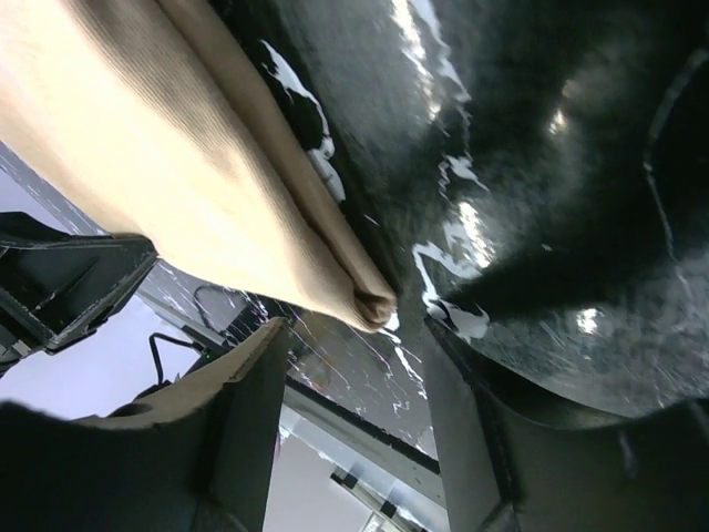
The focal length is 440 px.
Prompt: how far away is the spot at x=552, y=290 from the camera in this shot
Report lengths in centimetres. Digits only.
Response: 9.9

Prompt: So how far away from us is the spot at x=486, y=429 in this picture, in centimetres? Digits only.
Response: 7.6

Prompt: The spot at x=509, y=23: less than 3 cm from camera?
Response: no

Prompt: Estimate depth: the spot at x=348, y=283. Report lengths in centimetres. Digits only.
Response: 13.9

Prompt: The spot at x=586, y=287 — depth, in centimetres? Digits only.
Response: 9.2

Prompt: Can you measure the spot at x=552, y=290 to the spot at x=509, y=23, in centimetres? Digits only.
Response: 6.0

